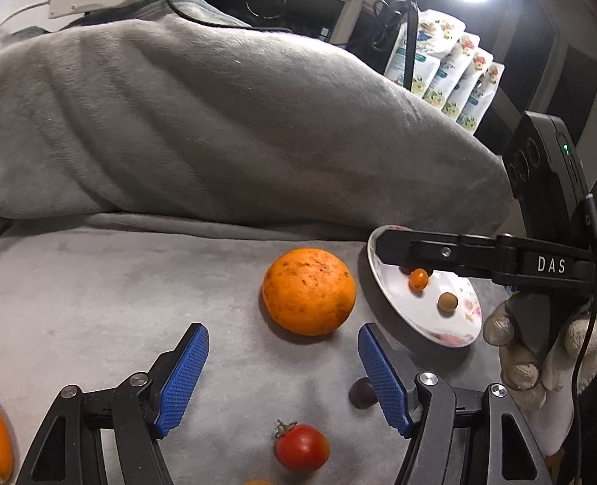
Input: Find the depth of the tomato at pixel (301, 447).
Output: 4.6 in
Input: Can you tell how far point (107, 68) is from the camera?
Output: 4.7 in
Input: Depth to the brownish fruit at pixel (447, 301), please.
Output: 10.8 in
Input: How far does the camera sit from point (87, 168)?
Output: 6.5 in
Input: Estimate how far from the lens point (281, 430) is.
Output: 5.1 in
Input: Depth to point (339, 120), please.
Output: 7.9 in
Input: Can you tell how far point (305, 206) is from the camera?
Output: 10.3 in
